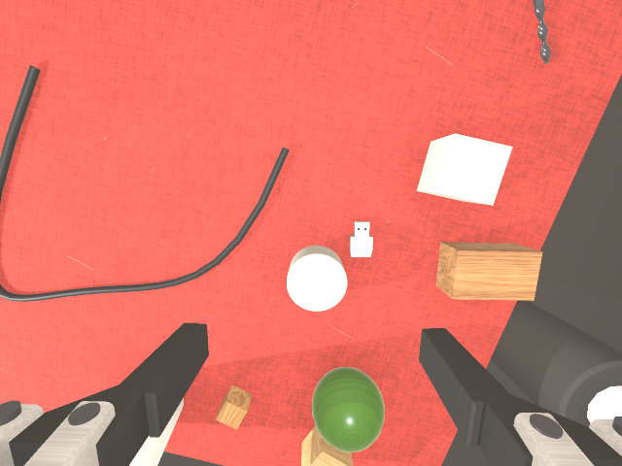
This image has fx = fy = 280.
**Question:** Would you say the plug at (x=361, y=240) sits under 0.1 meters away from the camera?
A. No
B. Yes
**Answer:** A

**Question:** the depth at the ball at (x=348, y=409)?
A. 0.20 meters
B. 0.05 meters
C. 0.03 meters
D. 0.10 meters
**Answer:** A

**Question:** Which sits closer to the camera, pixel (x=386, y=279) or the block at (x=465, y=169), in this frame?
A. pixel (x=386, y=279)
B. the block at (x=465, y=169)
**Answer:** B

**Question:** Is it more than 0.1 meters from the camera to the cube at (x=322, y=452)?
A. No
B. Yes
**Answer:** B

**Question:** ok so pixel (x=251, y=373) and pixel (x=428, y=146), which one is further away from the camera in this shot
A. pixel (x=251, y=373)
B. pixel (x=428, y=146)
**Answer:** A

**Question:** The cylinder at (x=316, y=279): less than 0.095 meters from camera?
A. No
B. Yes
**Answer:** A

